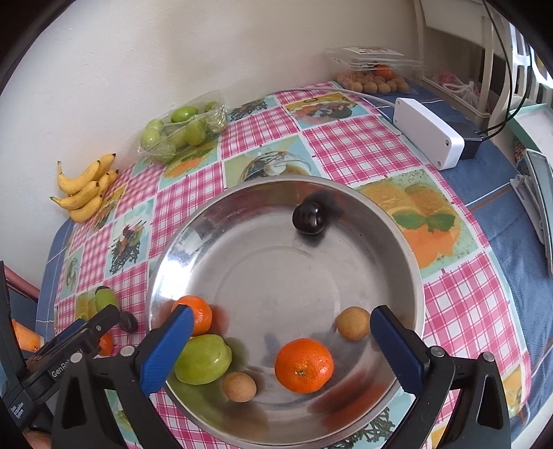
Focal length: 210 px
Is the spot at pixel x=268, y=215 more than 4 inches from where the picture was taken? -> yes
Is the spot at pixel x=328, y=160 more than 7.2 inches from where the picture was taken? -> yes
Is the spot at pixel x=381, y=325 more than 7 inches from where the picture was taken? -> no
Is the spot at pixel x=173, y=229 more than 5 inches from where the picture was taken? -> yes
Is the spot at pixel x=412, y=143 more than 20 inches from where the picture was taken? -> no
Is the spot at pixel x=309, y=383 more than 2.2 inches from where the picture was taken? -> yes
